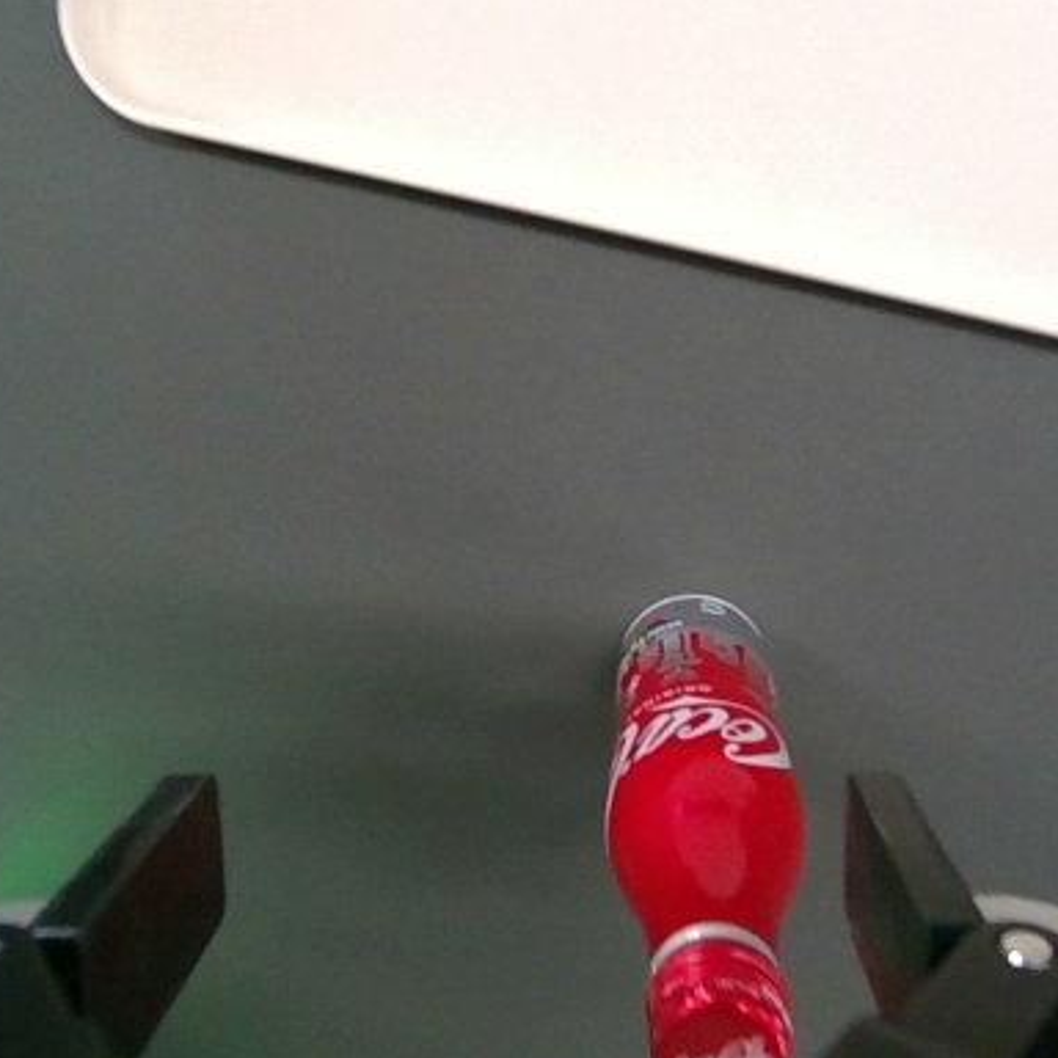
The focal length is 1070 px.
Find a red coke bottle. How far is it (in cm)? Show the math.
Location: (701, 797)
Edge pixels: (607, 841), (803, 841)
Apparent size = 803 - 607 = 196 px
Physical size ~ 4.7 cm
Depth = focal length * physical size / apparent size = 1070 * 4.7 / 196 = 25.7 cm
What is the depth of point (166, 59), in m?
0.333
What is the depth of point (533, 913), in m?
0.392
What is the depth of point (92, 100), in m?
0.339
